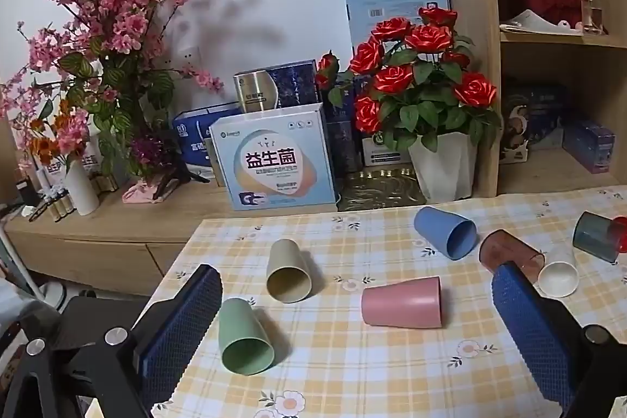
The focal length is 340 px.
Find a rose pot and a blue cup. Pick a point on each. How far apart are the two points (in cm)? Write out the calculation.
Rose pot: at (446, 174), depth ~ 68.4 cm
Blue cup: at (449, 233), depth ~ 51.1 cm
Gap across the image ~ 10.0 cm
Depth gap = 68.4 - 51.1 = 17.3 cm
Straight-line distance = sqrt(gap across the image**2 + depth gap**2) = sqrt(10.0**2 + 17.3**2) = 20.0 cm
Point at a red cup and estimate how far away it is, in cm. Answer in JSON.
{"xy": [407, 304], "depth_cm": 39.9}
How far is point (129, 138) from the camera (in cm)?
90.1
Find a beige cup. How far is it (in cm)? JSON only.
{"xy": [289, 279], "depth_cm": 52.2}
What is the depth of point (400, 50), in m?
0.58
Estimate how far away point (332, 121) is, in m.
0.86
